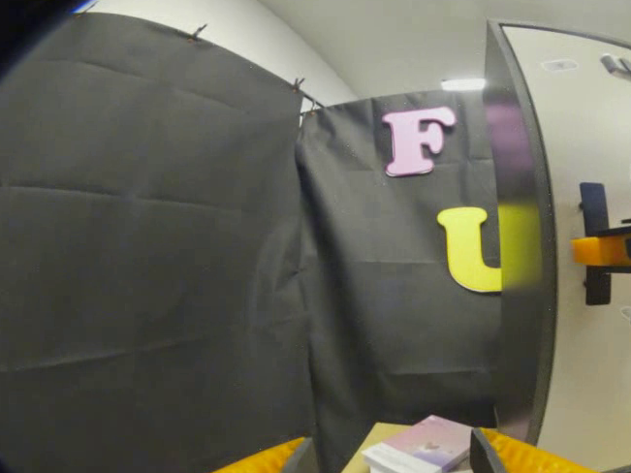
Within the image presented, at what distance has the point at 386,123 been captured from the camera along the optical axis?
1.172 m

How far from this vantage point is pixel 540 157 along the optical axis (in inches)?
11.56

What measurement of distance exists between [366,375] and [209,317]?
0.559 m

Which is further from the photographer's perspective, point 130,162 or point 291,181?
point 291,181

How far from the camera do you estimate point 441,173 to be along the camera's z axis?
103.2 centimetres

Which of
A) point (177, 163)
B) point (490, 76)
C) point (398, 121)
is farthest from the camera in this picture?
point (398, 121)

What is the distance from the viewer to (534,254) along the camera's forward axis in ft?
1.034

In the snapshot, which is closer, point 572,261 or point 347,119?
point 572,261

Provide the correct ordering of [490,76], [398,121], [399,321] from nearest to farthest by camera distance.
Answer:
[490,76]
[399,321]
[398,121]

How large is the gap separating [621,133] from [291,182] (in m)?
1.061

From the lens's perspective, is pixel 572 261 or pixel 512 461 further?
pixel 572 261

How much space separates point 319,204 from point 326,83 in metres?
2.022

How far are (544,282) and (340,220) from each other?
834 mm

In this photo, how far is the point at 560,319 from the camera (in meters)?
0.258

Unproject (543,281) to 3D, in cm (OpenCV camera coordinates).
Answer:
(25.8, 5.2, 28.1)

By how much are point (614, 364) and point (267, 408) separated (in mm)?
914

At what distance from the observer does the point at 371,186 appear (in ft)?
3.657

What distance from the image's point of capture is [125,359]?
56.6 centimetres

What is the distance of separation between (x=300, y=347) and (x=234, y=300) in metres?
0.317

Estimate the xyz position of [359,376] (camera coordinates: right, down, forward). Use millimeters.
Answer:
(132, 538, 944)

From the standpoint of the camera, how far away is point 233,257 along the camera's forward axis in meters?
0.895

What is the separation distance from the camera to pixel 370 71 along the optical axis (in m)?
2.757

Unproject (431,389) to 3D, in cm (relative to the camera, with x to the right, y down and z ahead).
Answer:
(35.0, 54.5, 81.2)
